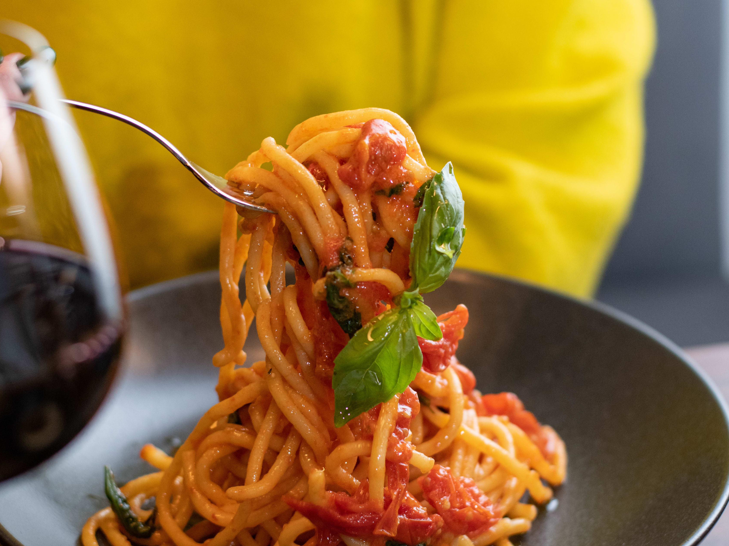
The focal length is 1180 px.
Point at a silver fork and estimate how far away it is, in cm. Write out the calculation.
Position in the image: (190, 166)
Edges: (62, 99), (275, 212)
Size in pixels = √((275 - 62)² + (212 - 99)²) = 241 px
Actual size ≈ 8.0 cm
Depth = focal length · actual size / size in pixels = 1180 · 8.0 / 241 = 39.2 cm
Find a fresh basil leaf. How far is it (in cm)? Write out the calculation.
Position in the image: (437, 231)
Edges: (427, 290), (447, 163)
Size in pixels = √((447 - 427)² + (290 - 163)²) = 129 px
Actual size ≈ 4.1 cm
Depth = focal length · actual size / size in pixels = 1180 · 4.1 / 129 = 37.5 cm
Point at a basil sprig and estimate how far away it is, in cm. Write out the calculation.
Position in the image: (408, 314)
Edges: (344, 424), (451, 165)
Size in pixels = √((451 - 344)² + (424 - 165)²) = 280 px
Actual size ≈ 8.9 cm
Depth = focal length · actual size / size in pixels = 1180 · 8.9 / 280 = 37.5 cm
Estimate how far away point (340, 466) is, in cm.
40.1
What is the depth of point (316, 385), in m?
0.410
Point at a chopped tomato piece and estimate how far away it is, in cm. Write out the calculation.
Position in the image: (372, 515)
Edges: (282, 499), (440, 518)
Size in pixels = √((440 - 282)² + (518 - 499)²) = 159 px
Actual size ≈ 5.3 cm
Depth = focal length · actual size / size in pixels = 1180 · 5.3 / 159 = 39.3 cm
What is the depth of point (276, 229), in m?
0.411
